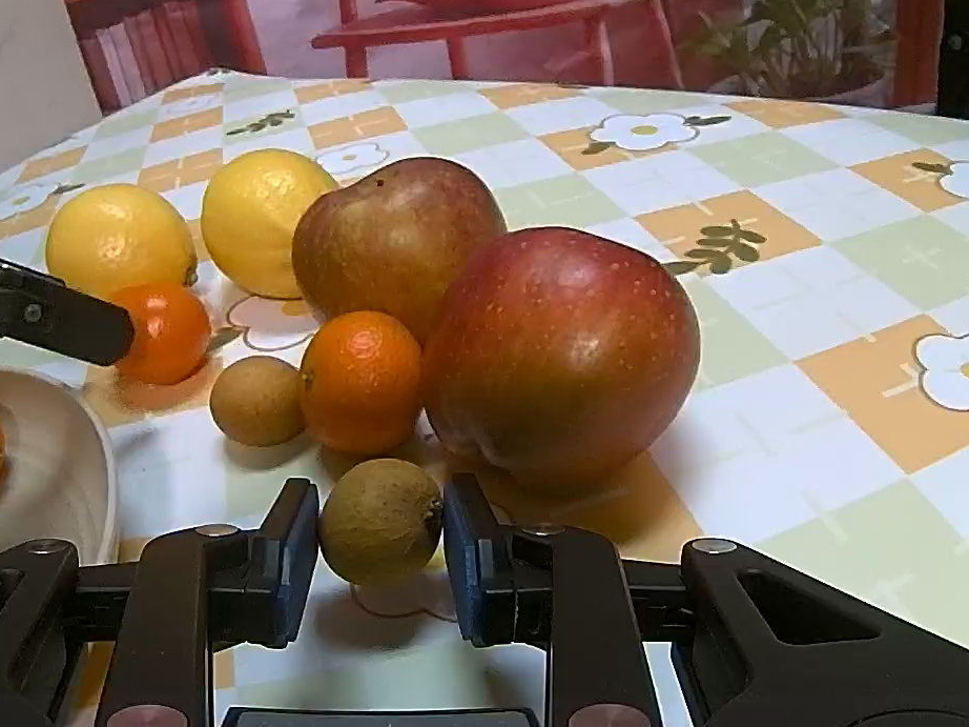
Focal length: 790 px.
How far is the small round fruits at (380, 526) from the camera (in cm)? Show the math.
Real size ≈ 2.4 cm
Edges: (380, 459), (380, 585)
Apparent size = 585 − 459 = 126 px
Distance = focal length × real size ÷ apparent size = 790 × 2.4 ÷ 126 = 15.0 cm
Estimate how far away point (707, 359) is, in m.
0.22
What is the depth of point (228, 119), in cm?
54.3
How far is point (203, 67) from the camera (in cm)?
88.6
